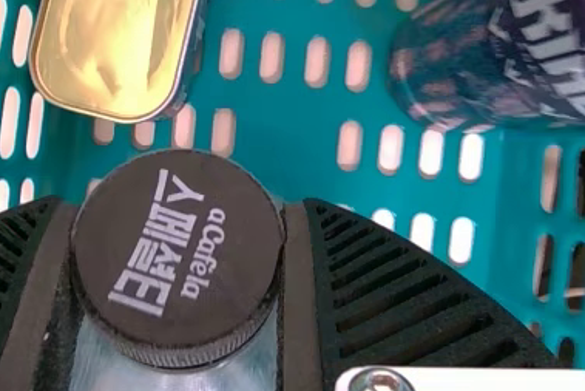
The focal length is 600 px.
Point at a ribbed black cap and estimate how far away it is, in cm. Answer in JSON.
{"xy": [178, 235], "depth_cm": 11.1}
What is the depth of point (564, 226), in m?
0.220
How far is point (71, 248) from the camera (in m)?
0.110
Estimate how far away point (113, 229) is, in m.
0.111
